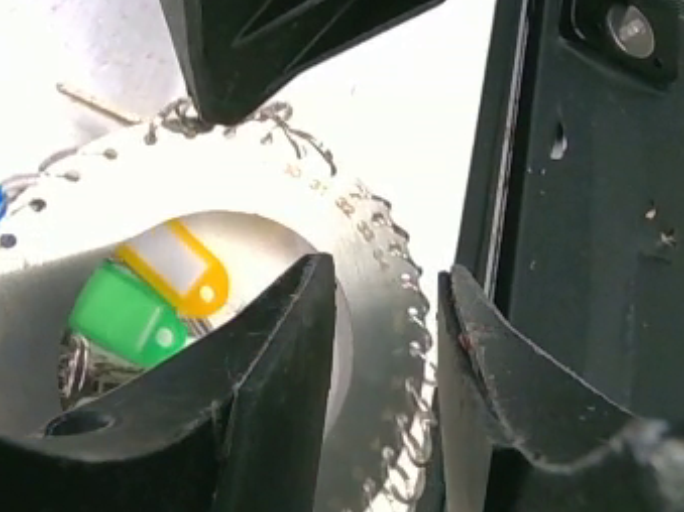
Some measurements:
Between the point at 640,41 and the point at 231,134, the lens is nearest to the point at 231,134.
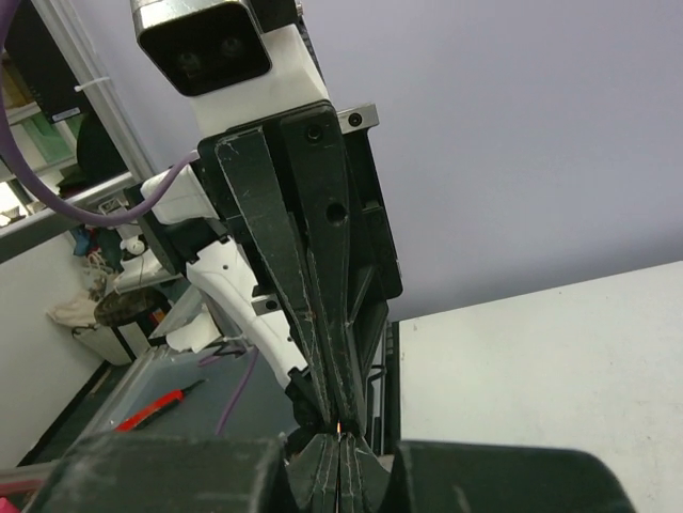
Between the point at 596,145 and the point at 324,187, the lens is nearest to the point at 324,187.
